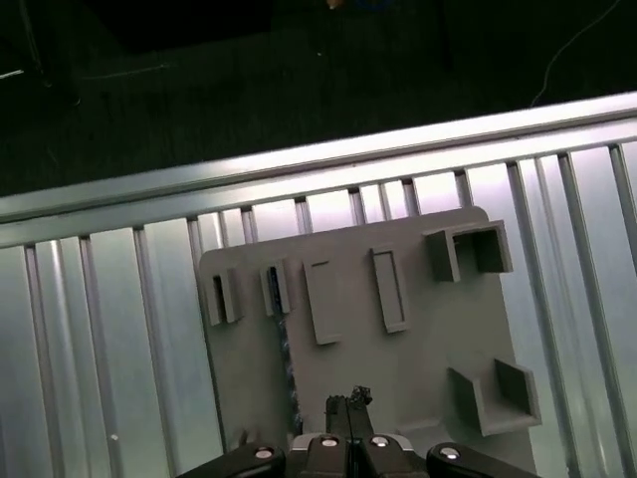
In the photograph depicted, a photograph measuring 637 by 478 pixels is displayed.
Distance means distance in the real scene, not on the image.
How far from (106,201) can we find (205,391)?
155 mm

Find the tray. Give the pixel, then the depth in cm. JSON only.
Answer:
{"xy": [428, 330], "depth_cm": 27.6}

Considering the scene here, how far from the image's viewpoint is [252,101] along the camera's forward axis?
1122 millimetres

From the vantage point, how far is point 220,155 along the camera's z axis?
3.619 ft

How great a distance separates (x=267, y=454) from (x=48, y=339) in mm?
247

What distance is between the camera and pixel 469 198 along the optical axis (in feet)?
0.954

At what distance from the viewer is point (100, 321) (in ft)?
0.918

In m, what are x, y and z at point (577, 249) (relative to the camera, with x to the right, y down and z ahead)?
(0.194, 0.004, 0.290)

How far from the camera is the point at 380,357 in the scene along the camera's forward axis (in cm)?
27.5

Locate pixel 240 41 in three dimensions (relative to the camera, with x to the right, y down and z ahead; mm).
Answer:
(-222, -589, 1137)

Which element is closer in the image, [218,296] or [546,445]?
[218,296]

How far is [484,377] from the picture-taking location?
0.900 feet

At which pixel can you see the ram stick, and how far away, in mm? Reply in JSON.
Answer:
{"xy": [286, 349], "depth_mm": 264}

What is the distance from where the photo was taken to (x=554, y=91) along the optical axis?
1144 millimetres

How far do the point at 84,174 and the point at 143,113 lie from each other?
239mm

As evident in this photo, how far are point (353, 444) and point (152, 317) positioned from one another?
0.205 meters

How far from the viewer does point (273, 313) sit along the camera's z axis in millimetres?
251

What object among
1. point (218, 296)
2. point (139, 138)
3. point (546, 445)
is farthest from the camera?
point (139, 138)

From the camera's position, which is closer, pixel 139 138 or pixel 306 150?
pixel 306 150
